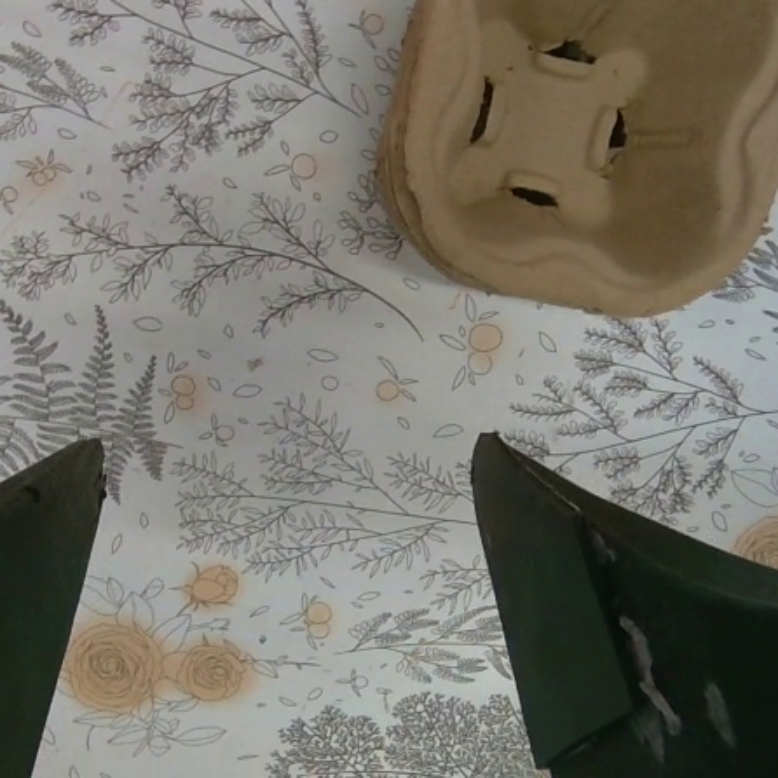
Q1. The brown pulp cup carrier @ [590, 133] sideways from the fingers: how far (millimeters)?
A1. right 96

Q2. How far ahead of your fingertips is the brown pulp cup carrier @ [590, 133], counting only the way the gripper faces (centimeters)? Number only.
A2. 11.6

